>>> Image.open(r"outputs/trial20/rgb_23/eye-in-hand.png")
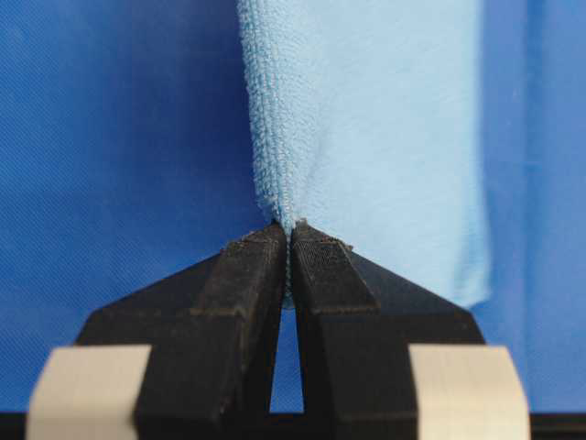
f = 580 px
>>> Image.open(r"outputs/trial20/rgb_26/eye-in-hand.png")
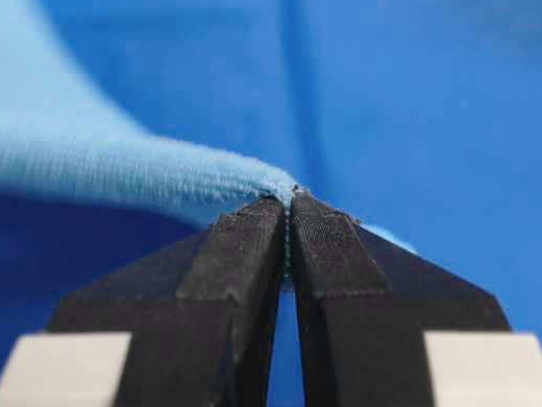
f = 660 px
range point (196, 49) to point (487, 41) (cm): 15
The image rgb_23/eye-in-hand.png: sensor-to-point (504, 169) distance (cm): 26
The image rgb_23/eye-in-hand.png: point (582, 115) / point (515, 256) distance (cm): 7
